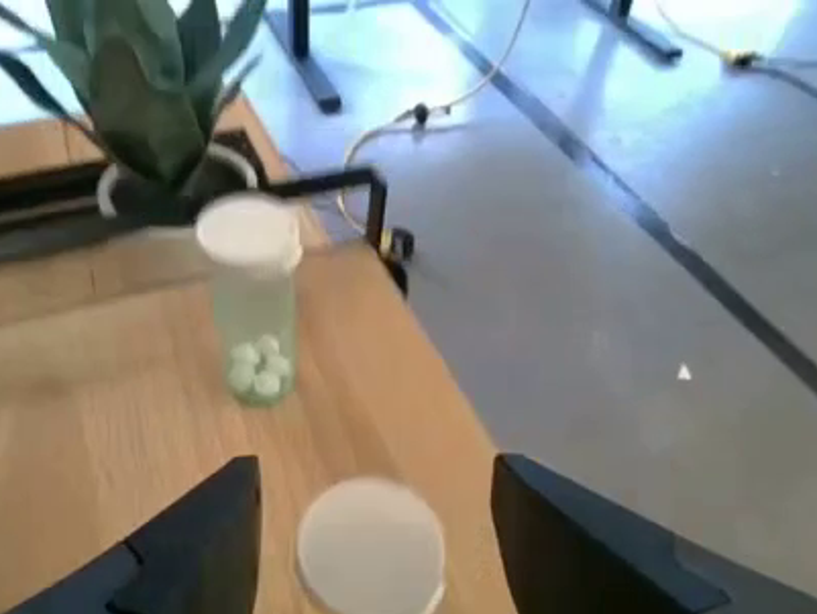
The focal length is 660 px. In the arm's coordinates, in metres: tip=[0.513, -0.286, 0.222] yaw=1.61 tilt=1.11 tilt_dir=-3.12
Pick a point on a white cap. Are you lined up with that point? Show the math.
White cap: pixel (367, 529)
Going straight down, the gripper lands at: (384, 514)
Gap right in the picture ≈ -0.003 m
Gap up in the picture ≈ -0.003 m
Picture right, in the arm's axes = (cos(yaw), sin(yaw)) = (cos(1.61), sin(1.61)) = (-0.039, 0.999)
Picture up, in the arm's axes = (-sin(yaw), cos(yaw)) = (-0.999, -0.039)
Move = gap right × picture right + gap up × picture up = -0.003 × (-0.039, 0.999) + (-0.003) × (-0.999, -0.039) = (0.003, -0.003) m
Goal = tip + move = (0.513, -0.286) + (0.003, -0.003) = (0.516, -0.289) m
Length of the move = √(0.003² + (-0.003)²) = 0.004 m
Lined up (within 0.02 m)? 0.004 < 0.02, so yes
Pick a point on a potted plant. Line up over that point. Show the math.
Potted plant: pixel (145, 119)
Going straight down, the gripper lands at: (384, 514)
Gap right in the picture ≈ -0.099 m
Gap up in the picture ≈ 0.254 m
Picture right, in the arm's axes = (cos(yaw), sin(yaw)) = (cos(1.61), sin(1.61)) = (-0.039, 0.999)
Picture up, in the arm's axes = (-sin(yaw), cos(yaw)) = (-0.999, -0.039)
Move = gap right × picture right + gap up × picture up = -0.099 × (-0.039, 0.999) + 0.254 × (-0.999, -0.039) = (-0.250, -0.109) m
Goal = tip + move = (0.513, -0.286) + (-0.250, -0.109) = (0.263, -0.395) m
Length of the move = √((-0.250)² + (-0.109)²) = 0.273 m
Already lined up (within 0.02 m)? 0.273 ≥ 0.02, so no
